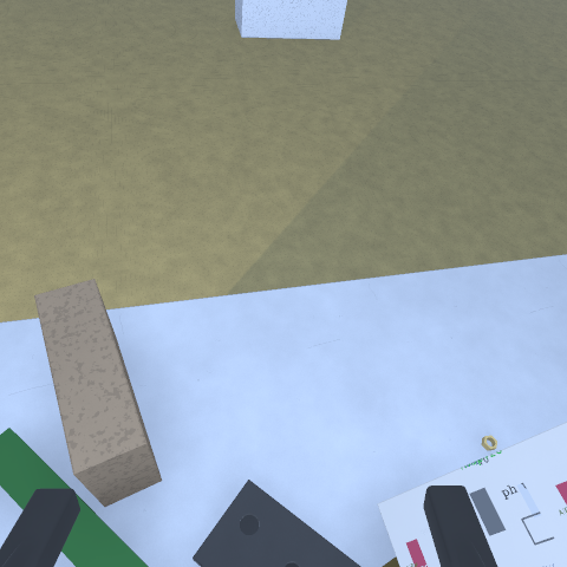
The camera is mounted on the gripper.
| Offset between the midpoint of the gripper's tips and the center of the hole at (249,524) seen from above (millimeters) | 26 |
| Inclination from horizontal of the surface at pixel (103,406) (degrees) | 0 |
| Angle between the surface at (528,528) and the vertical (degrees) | 46 |
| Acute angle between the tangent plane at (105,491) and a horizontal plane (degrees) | 90 |
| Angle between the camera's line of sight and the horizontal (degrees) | 52 |
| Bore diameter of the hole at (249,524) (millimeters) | 12 |
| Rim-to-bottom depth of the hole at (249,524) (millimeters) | 5 |
